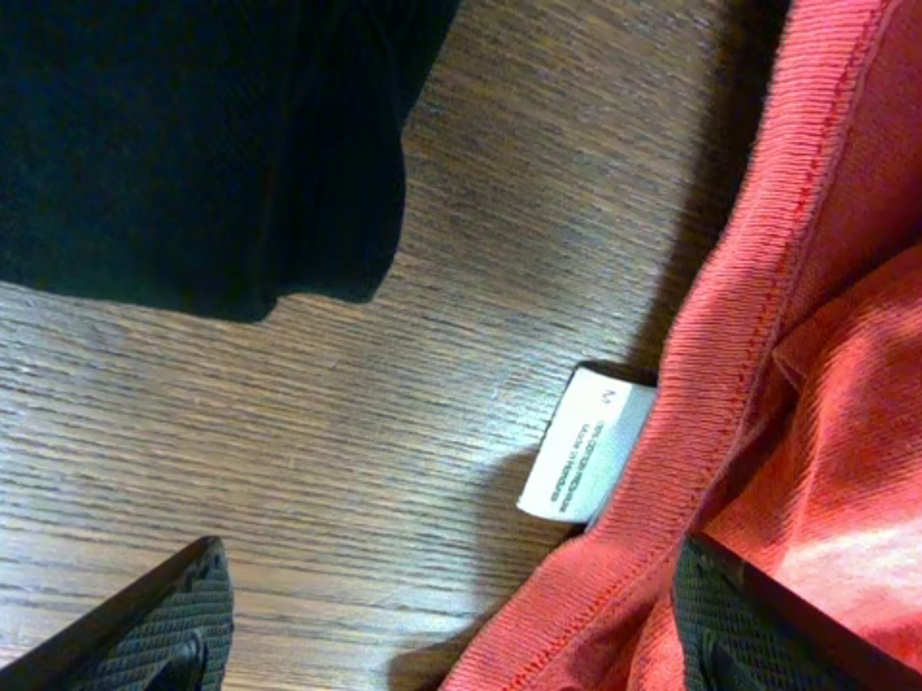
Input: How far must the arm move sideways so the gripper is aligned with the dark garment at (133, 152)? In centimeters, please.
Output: It's 2.7 centimetres left.
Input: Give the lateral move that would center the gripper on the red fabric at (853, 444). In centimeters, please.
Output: About 6.3 centimetres right.
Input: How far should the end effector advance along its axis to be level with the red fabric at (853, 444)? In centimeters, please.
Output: About 0.9 centimetres along the axis.
